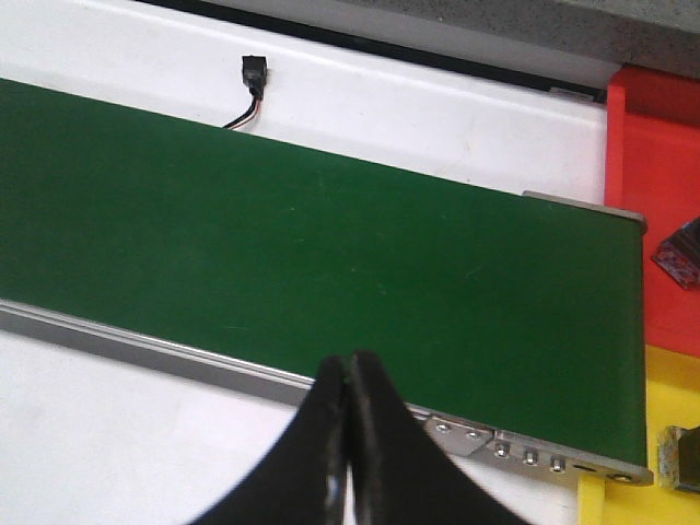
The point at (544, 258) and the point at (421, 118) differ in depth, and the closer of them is the point at (544, 258).
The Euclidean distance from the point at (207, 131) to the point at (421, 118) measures 0.192 m.
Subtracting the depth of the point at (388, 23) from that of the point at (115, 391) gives -0.138 m.
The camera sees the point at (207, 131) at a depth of 0.359 m.
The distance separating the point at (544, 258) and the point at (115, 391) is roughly 0.278 m.
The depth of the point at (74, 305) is 0.297 m.
